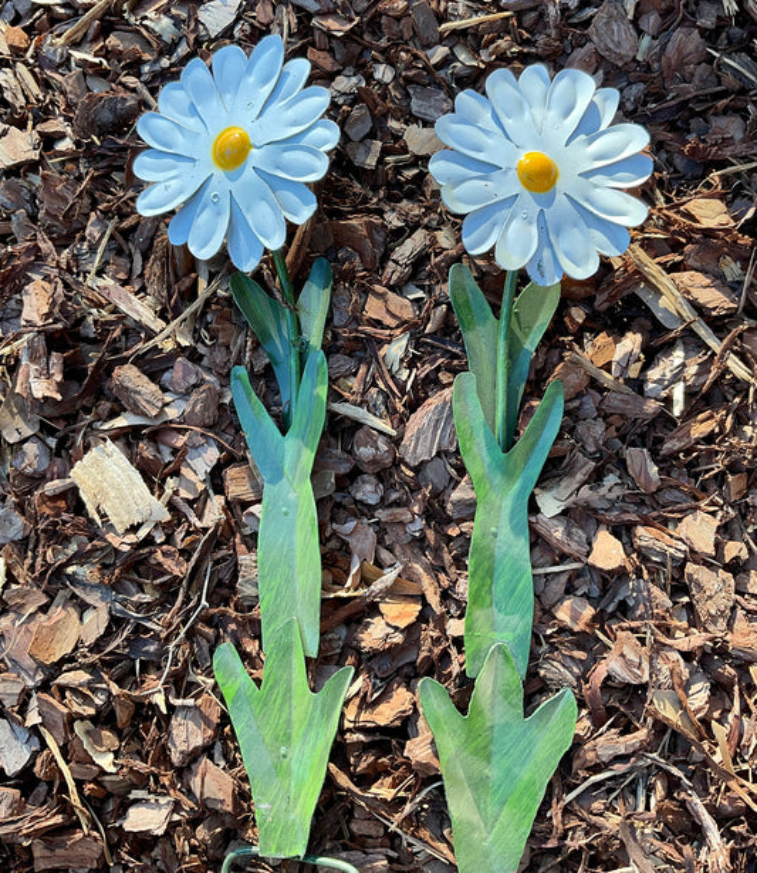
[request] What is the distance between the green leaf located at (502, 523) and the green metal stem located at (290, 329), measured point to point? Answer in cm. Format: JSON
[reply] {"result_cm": 13.6}
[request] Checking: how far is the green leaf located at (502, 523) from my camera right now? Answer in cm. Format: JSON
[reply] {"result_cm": 67.6}
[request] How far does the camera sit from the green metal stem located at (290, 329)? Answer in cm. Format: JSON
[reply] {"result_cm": 69.8}
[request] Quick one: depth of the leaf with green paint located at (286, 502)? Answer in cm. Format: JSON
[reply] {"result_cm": 68.3}
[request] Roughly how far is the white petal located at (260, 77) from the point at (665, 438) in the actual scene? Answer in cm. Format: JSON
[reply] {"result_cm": 25.4}
